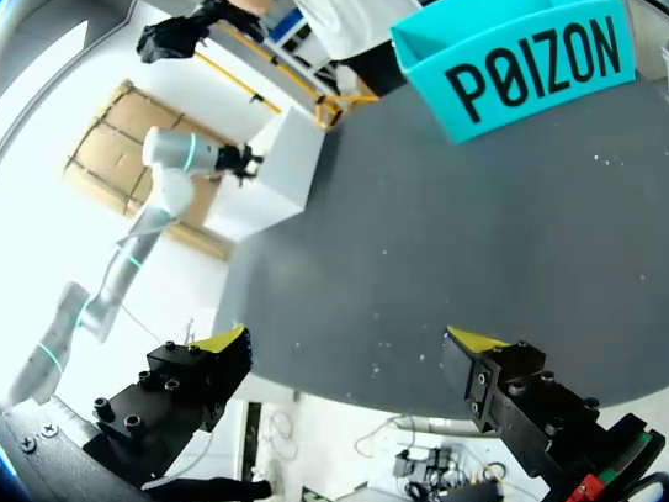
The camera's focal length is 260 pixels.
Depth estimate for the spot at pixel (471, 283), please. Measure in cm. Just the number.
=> 27.3
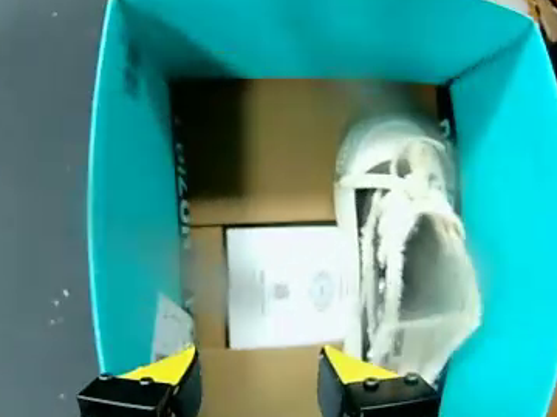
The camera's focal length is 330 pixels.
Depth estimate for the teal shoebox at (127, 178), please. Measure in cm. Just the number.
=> 16.7
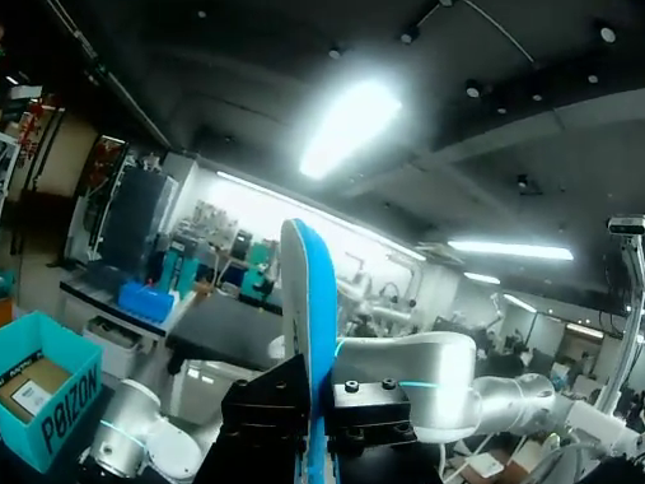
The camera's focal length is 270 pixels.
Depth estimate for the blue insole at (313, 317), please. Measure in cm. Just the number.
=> 10.2
